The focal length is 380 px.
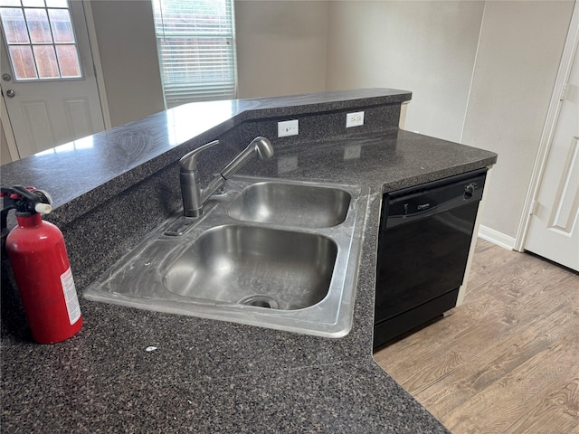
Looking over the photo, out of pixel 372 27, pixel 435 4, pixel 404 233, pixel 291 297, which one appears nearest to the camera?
pixel 291 297

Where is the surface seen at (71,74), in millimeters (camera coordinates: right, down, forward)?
(-1971, -1291, 3479)

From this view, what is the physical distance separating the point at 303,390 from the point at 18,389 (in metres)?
0.42

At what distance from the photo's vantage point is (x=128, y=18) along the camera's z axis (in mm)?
3557

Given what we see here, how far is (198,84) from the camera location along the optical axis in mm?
4184

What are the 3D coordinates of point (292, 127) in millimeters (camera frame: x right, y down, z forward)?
(15, -436, 1878)

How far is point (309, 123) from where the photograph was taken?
1.92 m

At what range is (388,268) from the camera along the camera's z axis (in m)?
1.62

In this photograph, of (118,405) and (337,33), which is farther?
(337,33)

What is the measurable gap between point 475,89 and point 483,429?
234 cm

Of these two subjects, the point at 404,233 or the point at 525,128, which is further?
the point at 525,128

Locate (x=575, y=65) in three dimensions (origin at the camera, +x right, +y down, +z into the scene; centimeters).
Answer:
(172, -91, 230)

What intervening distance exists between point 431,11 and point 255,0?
6.23 feet

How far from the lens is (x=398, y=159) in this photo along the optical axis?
173 centimetres

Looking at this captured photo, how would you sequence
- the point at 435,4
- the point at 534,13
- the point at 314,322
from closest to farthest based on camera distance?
the point at 314,322 < the point at 534,13 < the point at 435,4

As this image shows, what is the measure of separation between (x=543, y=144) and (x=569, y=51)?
1.85 ft

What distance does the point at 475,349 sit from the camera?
1925 millimetres

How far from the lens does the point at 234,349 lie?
2.14 ft

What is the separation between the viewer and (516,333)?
2.04 meters

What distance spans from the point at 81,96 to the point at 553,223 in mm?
4025

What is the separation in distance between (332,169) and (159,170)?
748 mm

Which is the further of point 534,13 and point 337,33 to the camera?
point 337,33

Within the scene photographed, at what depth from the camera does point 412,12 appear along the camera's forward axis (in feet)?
11.0
